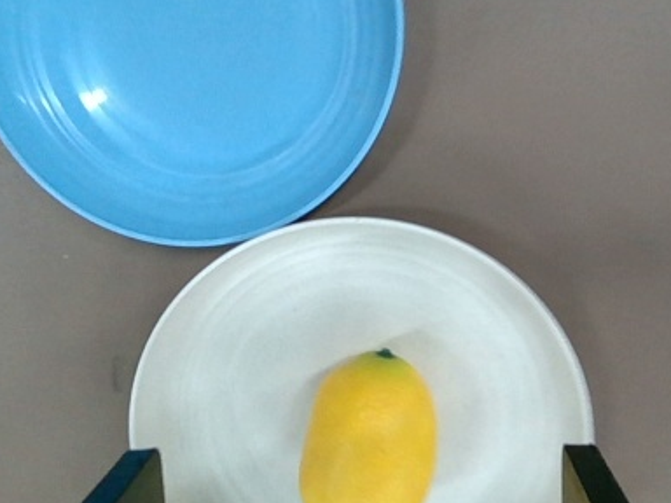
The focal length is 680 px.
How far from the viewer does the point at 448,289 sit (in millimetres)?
321

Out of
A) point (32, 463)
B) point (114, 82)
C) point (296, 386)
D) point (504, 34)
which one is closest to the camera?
point (504, 34)

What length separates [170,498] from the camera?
351mm

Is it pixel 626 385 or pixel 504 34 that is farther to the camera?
pixel 626 385

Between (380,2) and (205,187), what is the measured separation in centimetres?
11.8

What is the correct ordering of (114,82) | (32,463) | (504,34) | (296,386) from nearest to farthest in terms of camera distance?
1. (504,34)
2. (114,82)
3. (296,386)
4. (32,463)

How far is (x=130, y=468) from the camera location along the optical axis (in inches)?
5.69

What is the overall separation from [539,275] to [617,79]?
10.1 cm

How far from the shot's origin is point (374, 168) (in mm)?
324

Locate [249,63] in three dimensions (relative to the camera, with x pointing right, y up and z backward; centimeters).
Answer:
(-4.0, 8.7, -31.5)

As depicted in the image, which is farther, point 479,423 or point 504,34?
point 479,423

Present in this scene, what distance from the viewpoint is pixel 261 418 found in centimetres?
35.3

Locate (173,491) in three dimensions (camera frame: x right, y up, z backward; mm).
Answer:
(-79, -118, -351)

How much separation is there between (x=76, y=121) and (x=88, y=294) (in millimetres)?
89

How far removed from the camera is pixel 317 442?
0.303 metres

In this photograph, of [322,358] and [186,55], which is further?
[322,358]

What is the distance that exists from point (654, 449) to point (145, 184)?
28.7 centimetres

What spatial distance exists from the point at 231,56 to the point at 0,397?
0.221 m

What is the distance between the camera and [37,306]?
1.201ft

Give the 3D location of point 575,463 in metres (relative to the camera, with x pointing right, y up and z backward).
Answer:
(0.049, -0.043, -0.136)

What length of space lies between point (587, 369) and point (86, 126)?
27.2 cm

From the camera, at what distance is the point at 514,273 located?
0.328m

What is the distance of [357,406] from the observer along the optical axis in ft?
0.973
